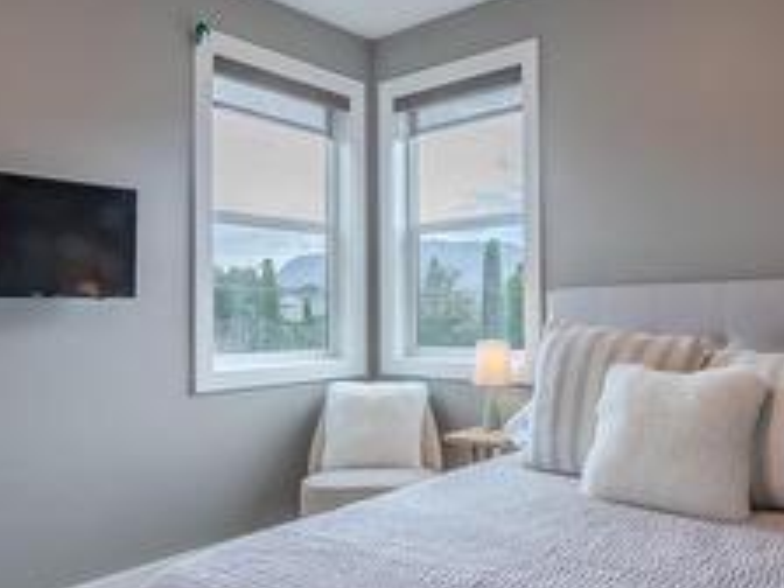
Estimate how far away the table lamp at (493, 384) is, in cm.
306.2
